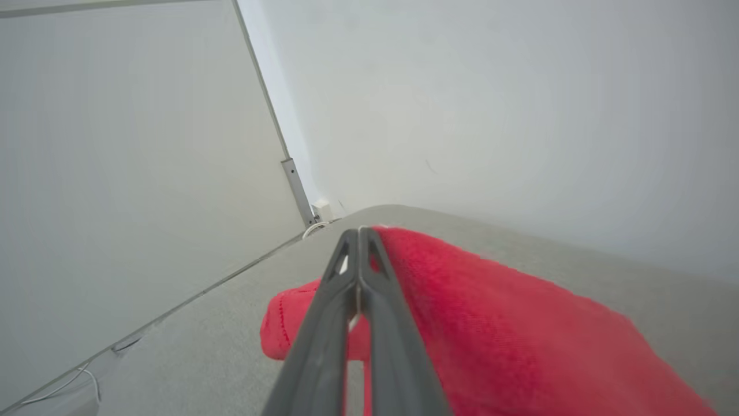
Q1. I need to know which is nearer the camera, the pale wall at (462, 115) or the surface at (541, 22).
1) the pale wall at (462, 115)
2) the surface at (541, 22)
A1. 2)

